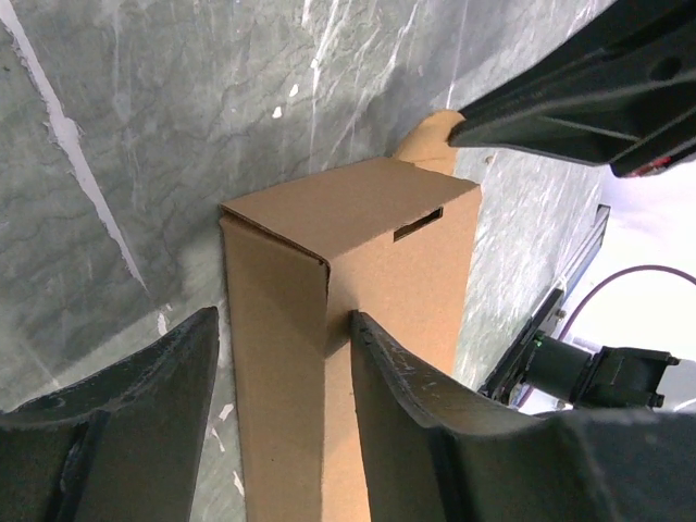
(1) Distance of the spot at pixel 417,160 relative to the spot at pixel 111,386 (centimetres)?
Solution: 17.5 centimetres.
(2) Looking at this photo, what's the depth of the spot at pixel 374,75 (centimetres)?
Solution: 20.0 centimetres.
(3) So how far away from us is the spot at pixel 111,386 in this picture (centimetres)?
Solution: 8.1 centimetres.
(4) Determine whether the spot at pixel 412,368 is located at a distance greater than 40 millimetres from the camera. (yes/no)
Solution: Yes.
